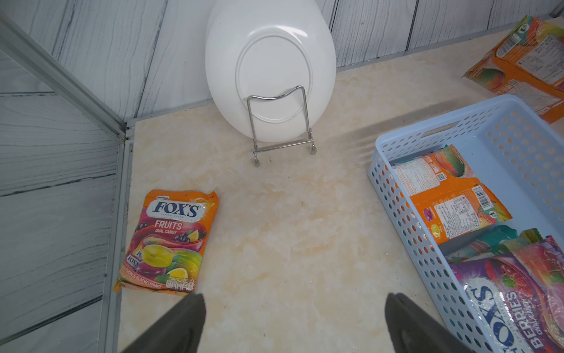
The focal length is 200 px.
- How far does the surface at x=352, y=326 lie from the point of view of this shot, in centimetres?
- About 27.7cm.
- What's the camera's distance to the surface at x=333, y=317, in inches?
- About 11.1in.
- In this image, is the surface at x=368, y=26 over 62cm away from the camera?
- No.
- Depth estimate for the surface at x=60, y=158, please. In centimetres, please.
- About 34.1cm.
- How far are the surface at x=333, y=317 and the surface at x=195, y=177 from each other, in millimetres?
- About 324mm.
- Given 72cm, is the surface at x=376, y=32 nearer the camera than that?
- Yes.
